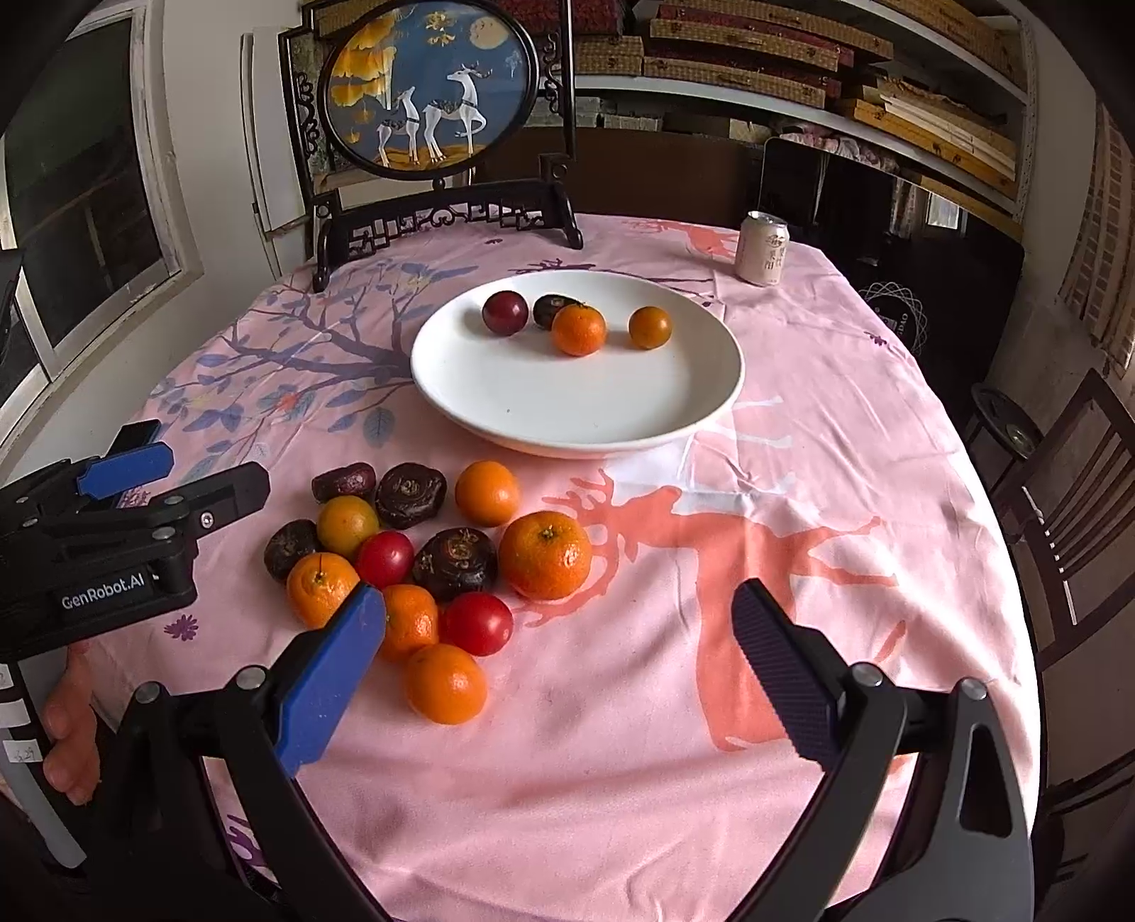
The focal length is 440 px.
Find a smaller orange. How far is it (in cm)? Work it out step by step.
Location: (577, 328)
Edge pixels: (551, 330), (606, 330)
Apparent size = 606 - 551 = 55 px
Actual size: about 4.4 cm
Depth = focal length * actual size / apparent size = 440 * 4.4 / 55 = 35.2 cm
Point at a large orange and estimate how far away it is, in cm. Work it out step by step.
Location: (545, 549)
Edge pixels: (498, 555), (591, 555)
Apparent size = 591 - 498 = 93 px
Actual size: about 4.5 cm
Depth = focal length * actual size / apparent size = 440 * 4.5 / 93 = 21.3 cm
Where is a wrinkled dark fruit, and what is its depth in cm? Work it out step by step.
Location: (455, 562)
Edge pixels: (412, 574), (496, 553)
Apparent size = sqrt((496 - 412)^2 + (574 - 553)^2) = 87 px
Actual size: about 4.4 cm
Depth = focal length * actual size / apparent size = 440 * 4.4 / 87 = 22.3 cm
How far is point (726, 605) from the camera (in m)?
0.208
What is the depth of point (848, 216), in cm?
182.9
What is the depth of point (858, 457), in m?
0.273
